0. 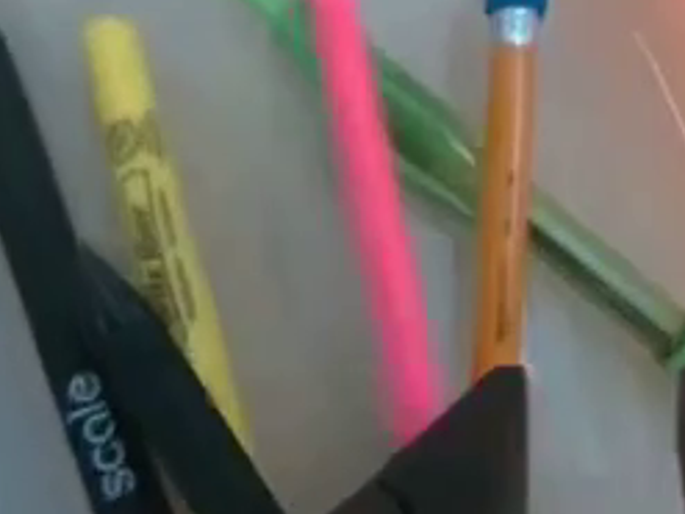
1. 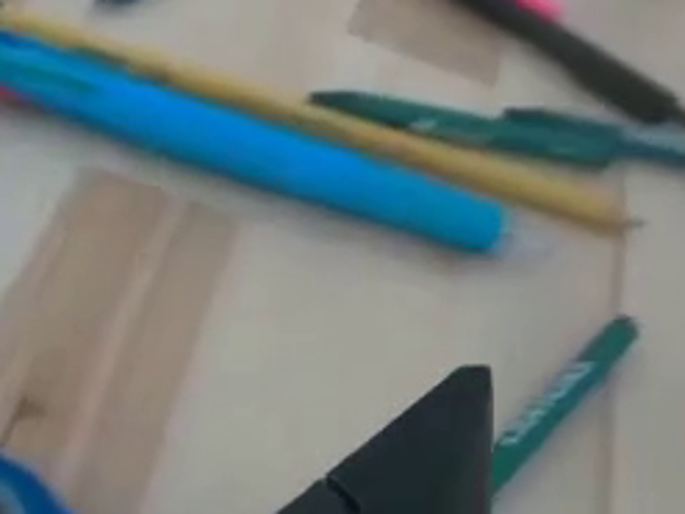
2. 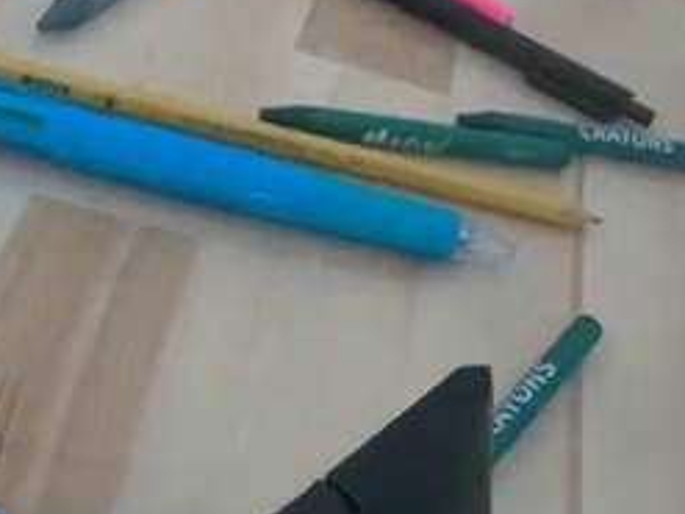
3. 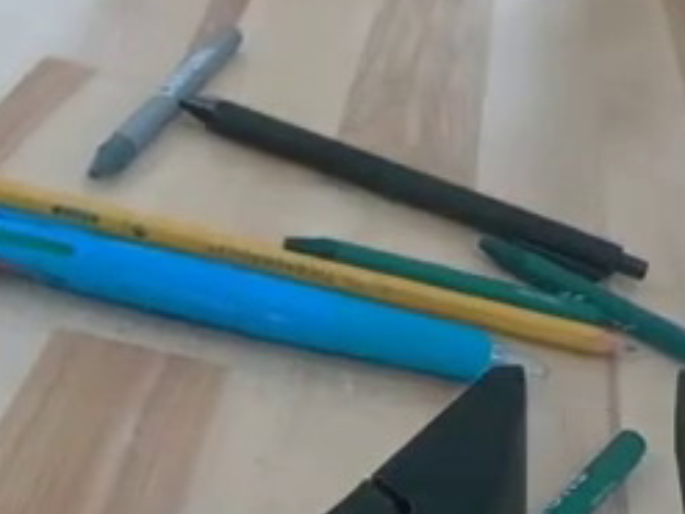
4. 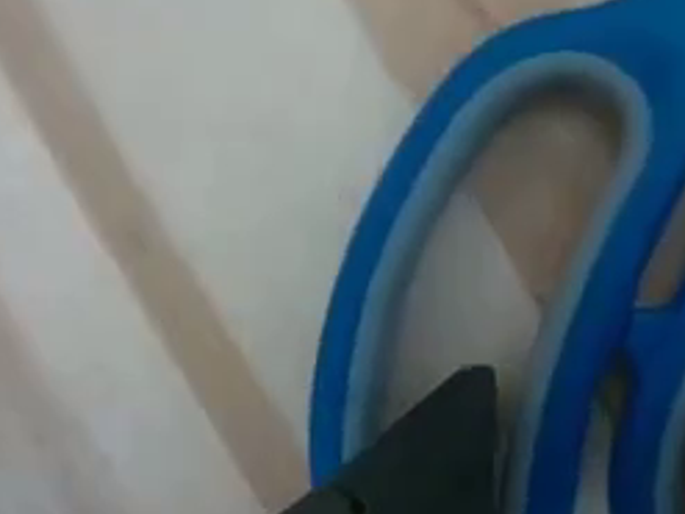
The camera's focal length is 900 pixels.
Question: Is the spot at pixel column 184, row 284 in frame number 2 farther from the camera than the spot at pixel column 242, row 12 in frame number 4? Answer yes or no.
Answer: Yes

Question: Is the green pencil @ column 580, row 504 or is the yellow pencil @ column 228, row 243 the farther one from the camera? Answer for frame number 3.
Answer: The yellow pencil

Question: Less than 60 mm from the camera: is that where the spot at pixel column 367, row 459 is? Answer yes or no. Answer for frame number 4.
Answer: No

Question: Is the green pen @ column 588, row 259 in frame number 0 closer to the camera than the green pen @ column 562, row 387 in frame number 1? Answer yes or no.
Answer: Yes

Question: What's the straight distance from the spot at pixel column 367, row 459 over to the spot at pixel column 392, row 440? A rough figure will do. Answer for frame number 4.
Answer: 5 mm

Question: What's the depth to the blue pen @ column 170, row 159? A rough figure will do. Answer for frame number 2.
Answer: 219 mm

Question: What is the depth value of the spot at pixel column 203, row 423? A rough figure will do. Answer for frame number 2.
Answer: 193 mm

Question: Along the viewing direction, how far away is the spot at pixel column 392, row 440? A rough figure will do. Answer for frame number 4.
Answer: 85 mm

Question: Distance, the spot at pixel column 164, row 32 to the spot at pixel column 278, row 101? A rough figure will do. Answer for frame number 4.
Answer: 15 mm

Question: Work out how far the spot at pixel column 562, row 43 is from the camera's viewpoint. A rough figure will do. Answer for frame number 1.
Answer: 278 mm

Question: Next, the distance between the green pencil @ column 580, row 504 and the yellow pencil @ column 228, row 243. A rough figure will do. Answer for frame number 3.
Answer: 106 mm

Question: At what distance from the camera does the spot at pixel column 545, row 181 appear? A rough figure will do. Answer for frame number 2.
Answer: 255 mm

